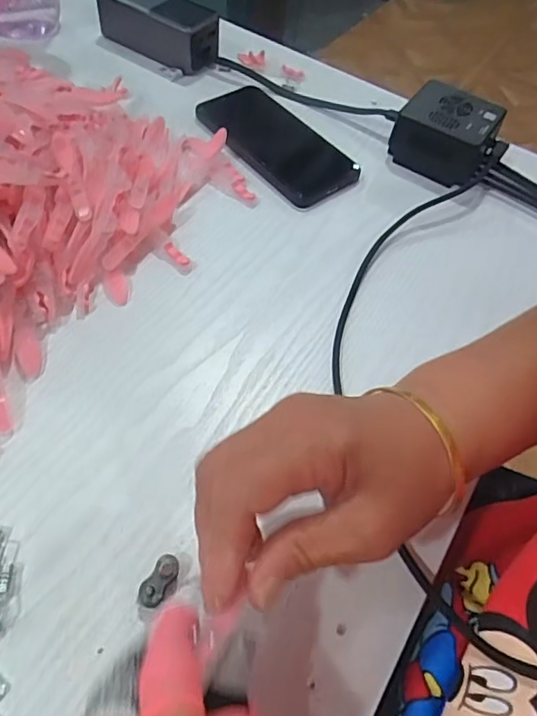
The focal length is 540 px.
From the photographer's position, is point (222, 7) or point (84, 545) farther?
point (222, 7)

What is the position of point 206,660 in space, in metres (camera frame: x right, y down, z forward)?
(-0.022, 0.107, 0.211)

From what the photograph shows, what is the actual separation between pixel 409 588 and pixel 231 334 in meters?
0.179

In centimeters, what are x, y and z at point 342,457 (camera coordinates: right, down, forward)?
(2.8, 3.6, 21.0)

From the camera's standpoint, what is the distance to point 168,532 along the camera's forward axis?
0.301 m

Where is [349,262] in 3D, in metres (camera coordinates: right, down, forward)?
(0.063, -0.075, 0.411)

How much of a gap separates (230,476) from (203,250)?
0.236m

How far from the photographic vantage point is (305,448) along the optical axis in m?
0.208

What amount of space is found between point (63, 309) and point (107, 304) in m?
0.029

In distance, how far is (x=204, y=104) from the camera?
486mm

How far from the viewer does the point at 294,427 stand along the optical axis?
0.710ft

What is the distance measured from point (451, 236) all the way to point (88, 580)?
35.7cm

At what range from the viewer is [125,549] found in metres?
0.296

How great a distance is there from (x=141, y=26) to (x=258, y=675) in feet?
1.817

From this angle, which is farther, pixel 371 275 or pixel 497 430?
pixel 371 275

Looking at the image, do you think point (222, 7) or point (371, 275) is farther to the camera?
point (222, 7)

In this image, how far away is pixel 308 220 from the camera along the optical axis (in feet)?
1.422

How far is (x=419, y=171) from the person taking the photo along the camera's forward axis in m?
0.474

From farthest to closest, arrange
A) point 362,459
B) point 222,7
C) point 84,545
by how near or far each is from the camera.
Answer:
point 222,7 → point 84,545 → point 362,459

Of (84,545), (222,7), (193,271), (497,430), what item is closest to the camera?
(497,430)

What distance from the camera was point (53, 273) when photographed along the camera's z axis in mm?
360

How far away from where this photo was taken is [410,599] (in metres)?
0.289

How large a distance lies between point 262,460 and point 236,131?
353 millimetres
